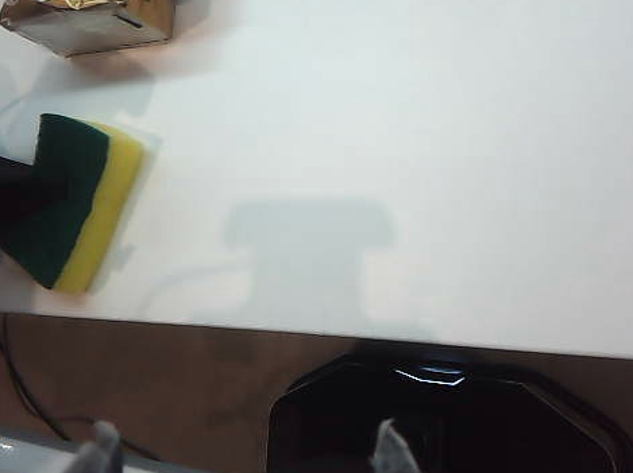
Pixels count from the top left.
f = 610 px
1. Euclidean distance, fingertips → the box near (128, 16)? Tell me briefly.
The box is 0.315 metres away.
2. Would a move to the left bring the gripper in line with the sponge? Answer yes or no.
Yes.
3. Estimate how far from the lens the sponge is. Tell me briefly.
It's 0.377 metres away.
